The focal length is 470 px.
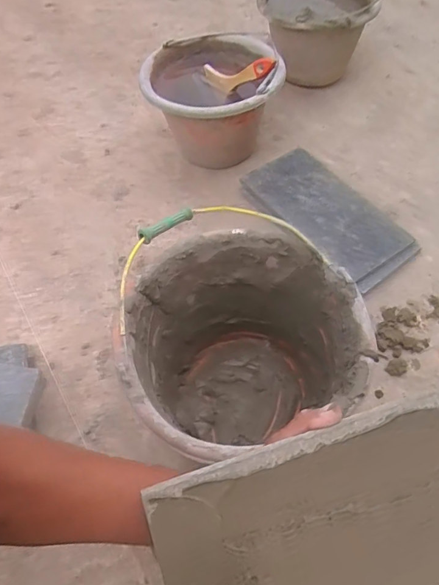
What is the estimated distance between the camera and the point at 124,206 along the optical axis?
880 mm

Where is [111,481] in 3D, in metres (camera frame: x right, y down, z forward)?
(-0.082, 0.144, 0.353)

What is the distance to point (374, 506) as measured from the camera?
36.4cm

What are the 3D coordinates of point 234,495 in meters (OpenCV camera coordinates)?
(0.011, 0.148, 0.337)

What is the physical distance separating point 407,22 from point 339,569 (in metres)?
1.324

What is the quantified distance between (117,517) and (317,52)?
941 mm

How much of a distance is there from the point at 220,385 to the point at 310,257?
9.06 inches

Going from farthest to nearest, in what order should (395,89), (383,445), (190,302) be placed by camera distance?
1. (395,89)
2. (190,302)
3. (383,445)

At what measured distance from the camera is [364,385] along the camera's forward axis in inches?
17.75

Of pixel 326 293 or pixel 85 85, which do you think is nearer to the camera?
pixel 326 293

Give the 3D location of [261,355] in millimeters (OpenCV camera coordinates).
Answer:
(62, 93, 682)

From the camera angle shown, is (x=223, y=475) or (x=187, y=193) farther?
(x=187, y=193)

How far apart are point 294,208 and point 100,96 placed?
568 millimetres

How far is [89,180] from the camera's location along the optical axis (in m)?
0.923

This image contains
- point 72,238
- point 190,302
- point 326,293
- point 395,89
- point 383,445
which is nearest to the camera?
point 383,445

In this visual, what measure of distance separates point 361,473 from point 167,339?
32.1 cm

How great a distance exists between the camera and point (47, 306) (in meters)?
0.763

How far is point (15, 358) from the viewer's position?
0.623 m

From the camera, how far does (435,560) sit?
37.2cm

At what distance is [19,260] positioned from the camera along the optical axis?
818 millimetres

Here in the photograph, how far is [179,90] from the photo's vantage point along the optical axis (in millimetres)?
925

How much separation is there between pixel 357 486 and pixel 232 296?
0.331 meters

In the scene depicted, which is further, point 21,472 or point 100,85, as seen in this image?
point 100,85
